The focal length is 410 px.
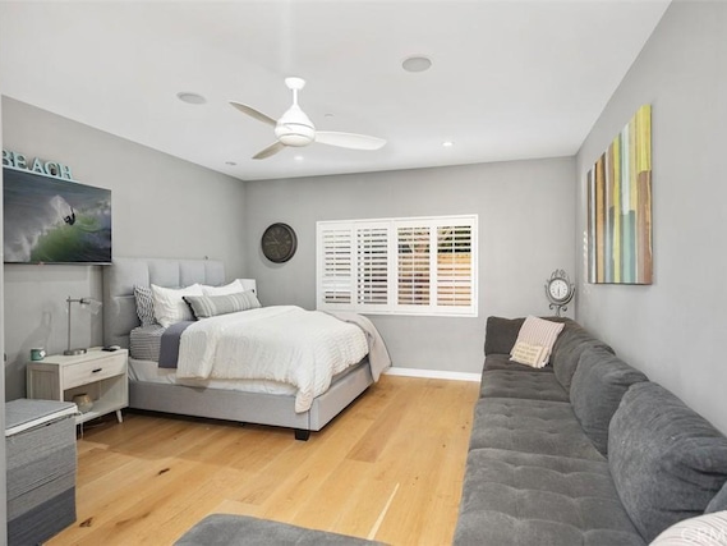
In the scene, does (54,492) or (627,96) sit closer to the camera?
(54,492)

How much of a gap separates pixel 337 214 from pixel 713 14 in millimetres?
4370

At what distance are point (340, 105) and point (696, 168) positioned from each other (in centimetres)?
235

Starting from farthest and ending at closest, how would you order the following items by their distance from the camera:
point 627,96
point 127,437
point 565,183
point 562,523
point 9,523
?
point 565,183
point 127,437
point 627,96
point 9,523
point 562,523

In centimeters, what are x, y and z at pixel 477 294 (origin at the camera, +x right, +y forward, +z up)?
(139, 492, -26)

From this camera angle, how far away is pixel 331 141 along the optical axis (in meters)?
2.95

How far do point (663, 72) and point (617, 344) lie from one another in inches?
67.3

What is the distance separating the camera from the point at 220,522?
148cm

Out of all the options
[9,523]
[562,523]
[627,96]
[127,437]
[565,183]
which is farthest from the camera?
[565,183]

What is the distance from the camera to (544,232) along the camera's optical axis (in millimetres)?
4683

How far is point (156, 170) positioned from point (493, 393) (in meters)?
4.01

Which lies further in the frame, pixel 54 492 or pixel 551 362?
pixel 551 362

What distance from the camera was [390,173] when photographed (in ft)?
17.3

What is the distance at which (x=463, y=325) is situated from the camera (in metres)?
4.99

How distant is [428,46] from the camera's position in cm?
233

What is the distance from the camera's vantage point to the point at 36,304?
3.30 metres

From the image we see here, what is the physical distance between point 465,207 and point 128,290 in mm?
3750

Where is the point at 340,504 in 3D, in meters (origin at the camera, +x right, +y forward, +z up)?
(-0.13, 2.38, -1.35)

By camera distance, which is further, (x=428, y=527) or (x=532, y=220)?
(x=532, y=220)

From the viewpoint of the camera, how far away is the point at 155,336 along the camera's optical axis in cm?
373

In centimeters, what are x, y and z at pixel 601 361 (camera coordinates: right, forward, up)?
(128, 216, -47)

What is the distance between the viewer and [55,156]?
11.3ft

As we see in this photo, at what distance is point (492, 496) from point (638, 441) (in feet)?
1.80
